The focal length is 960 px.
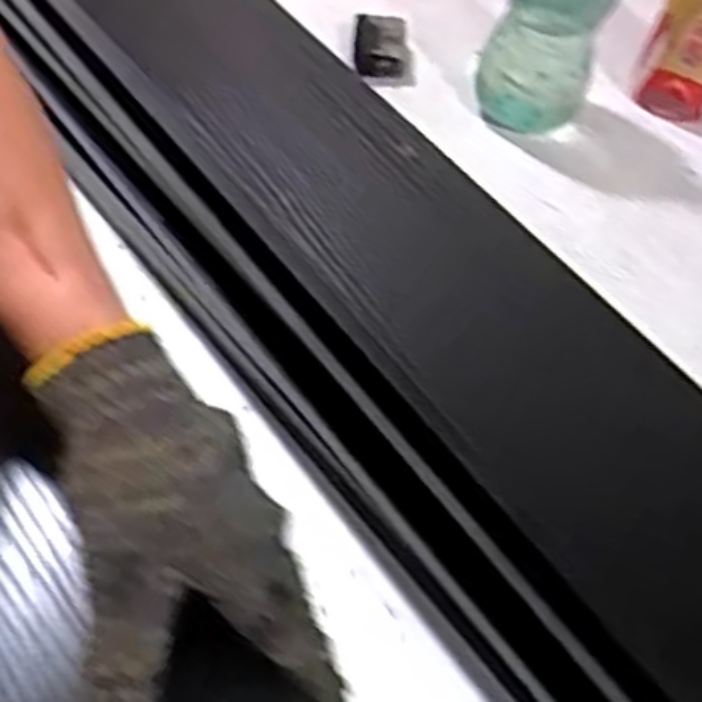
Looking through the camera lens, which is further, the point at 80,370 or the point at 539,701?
the point at 539,701

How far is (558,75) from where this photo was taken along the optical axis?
66.0 centimetres

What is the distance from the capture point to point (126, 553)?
310mm

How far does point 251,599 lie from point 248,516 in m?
0.028

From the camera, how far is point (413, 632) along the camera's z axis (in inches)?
18.18

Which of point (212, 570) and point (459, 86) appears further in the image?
point (459, 86)

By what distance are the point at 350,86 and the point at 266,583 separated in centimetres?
26.4

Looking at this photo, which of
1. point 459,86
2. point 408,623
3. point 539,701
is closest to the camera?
point 539,701

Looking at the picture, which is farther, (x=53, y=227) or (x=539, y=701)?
(x=539, y=701)

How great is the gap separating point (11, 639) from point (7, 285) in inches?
5.05

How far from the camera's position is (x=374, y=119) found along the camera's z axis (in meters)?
0.473

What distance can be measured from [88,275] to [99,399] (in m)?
0.050

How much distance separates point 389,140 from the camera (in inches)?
18.41

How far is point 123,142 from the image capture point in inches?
21.29

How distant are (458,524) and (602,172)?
383 millimetres

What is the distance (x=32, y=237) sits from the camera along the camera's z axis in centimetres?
34.6

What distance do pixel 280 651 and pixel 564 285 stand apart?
0.651ft

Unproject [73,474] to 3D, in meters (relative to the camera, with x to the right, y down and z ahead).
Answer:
(-0.094, 0.042, 0.321)

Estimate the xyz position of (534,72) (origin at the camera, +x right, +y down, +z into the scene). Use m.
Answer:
(0.125, -0.191, 0.660)

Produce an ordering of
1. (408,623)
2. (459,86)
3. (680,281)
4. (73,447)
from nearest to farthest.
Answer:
(73,447) < (408,623) < (680,281) < (459,86)

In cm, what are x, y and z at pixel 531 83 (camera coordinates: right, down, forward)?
(12.4, -18.5, 66.6)

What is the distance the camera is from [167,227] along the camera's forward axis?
53.3 centimetres

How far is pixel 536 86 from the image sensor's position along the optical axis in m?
0.666
